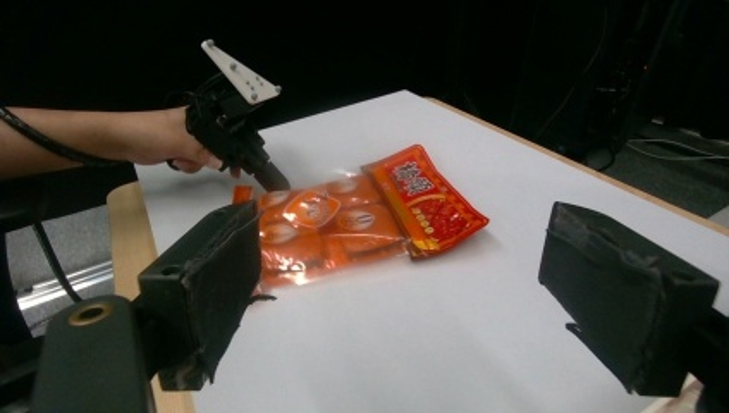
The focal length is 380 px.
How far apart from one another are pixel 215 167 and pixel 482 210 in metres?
0.307

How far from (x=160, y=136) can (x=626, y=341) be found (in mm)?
449

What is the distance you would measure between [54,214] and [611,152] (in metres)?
2.228

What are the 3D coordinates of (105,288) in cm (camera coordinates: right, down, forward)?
(-83.1, 26.5, 119.5)

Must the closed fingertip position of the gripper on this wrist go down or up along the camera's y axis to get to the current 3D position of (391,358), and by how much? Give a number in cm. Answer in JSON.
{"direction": "down", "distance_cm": 11.1}

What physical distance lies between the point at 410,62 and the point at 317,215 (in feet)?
4.328

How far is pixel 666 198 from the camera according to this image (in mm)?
1440

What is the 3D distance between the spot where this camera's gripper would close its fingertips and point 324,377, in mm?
208

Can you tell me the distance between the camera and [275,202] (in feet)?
1.387

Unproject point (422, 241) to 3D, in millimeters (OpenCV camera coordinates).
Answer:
(57, 35, 367)

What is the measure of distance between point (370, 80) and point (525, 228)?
47.87 inches

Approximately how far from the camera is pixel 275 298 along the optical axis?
33.8 centimetres

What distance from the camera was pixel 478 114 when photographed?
65.80 inches

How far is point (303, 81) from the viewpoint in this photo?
4.370ft

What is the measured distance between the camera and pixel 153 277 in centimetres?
6.5

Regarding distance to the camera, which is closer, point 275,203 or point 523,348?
point 523,348

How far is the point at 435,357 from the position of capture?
0.286 m

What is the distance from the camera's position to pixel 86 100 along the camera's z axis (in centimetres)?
101.5

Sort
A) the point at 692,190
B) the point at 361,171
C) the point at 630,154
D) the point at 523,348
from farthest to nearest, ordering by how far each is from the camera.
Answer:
1. the point at 630,154
2. the point at 692,190
3. the point at 361,171
4. the point at 523,348

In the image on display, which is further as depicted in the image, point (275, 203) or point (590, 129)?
point (590, 129)

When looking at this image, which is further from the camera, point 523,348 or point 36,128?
point 36,128

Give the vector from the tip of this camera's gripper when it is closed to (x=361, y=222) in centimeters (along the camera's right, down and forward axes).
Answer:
(-1.1, 1.1, 28.1)

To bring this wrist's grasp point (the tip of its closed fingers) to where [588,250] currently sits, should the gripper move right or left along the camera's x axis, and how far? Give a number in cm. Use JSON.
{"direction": "right", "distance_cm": 3.9}

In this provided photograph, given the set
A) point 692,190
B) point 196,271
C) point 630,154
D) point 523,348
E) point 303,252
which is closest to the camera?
point 196,271

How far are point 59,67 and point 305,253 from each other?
40.21 inches

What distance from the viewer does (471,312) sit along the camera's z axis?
0.317 metres

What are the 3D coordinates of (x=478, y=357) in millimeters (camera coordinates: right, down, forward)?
(88, 115, 284)
